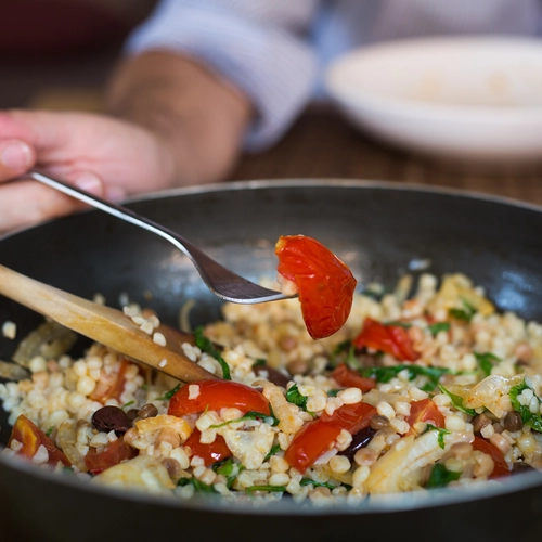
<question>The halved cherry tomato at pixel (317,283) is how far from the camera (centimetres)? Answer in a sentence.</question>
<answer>The halved cherry tomato at pixel (317,283) sits 41.6 cm from the camera.</answer>
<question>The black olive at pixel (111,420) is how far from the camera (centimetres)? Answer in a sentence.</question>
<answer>The black olive at pixel (111,420) sits 41.3 cm from the camera.</answer>
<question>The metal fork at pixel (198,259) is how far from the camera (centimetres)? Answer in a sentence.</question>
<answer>The metal fork at pixel (198,259) sits 45.5 cm from the camera.</answer>
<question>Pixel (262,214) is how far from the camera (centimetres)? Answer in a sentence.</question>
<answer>Pixel (262,214) sits 53.8 cm from the camera.</answer>
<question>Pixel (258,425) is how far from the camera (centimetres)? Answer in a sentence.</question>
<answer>Pixel (258,425) sits 40.8 cm from the camera.</answer>
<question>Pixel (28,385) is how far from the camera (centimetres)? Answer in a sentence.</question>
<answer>Pixel (28,385) sits 45.3 cm from the camera.</answer>
